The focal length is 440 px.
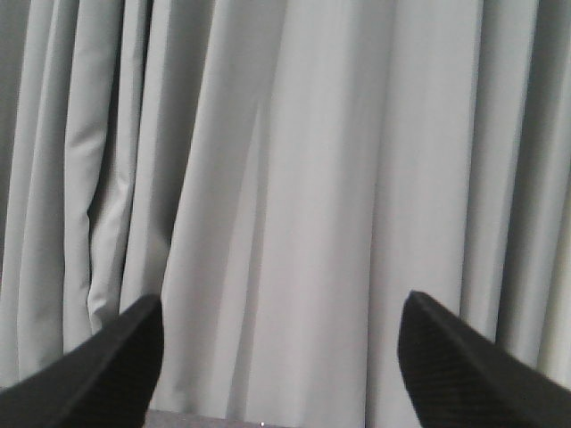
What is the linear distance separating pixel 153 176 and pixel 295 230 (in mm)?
203

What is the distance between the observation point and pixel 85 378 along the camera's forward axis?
7.4 cm

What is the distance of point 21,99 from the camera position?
0.571m

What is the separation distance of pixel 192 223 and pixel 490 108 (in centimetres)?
41.5

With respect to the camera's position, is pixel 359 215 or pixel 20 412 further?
pixel 359 215

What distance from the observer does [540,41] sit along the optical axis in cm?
57.7

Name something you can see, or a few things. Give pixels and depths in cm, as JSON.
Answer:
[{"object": "curtains", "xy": [294, 178], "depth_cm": 61.2}]

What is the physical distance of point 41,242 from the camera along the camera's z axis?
1.894 ft

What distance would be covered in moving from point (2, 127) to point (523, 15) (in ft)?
2.330

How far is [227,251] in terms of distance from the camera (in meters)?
0.614

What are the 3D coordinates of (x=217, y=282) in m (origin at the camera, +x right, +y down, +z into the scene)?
(-0.100, 0.108, 0.611)

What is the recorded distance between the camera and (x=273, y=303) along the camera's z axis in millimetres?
618

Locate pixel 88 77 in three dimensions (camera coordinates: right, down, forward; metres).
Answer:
(-0.258, -0.164, 0.567)

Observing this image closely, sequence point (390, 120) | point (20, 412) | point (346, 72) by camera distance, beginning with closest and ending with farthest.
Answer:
1. point (20, 412)
2. point (346, 72)
3. point (390, 120)

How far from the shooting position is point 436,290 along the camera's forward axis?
0.573 m

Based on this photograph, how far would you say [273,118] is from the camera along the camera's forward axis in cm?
62.6

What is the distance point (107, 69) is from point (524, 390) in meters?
0.618

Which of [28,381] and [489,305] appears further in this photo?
[489,305]
